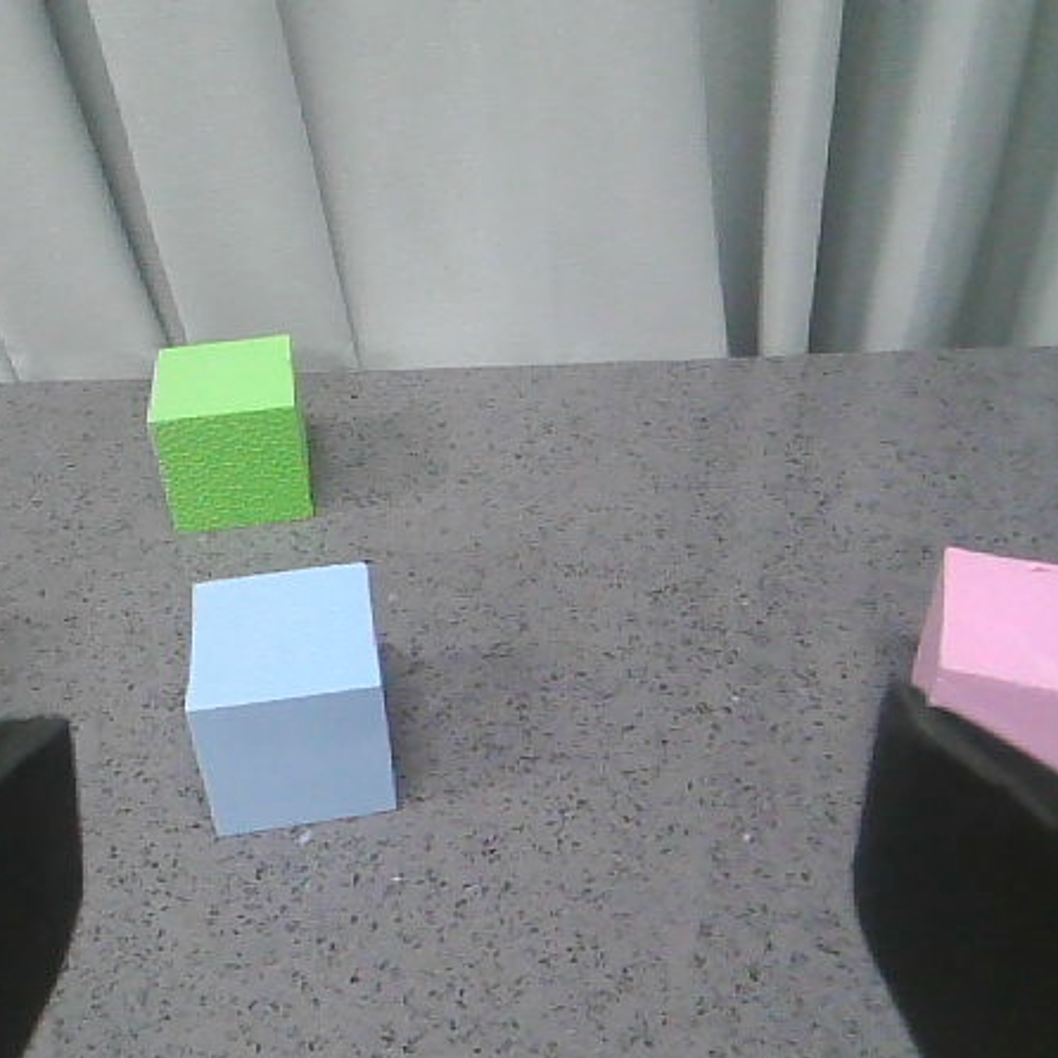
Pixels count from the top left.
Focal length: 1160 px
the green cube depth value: 0.486 meters.
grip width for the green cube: 0.061 meters.
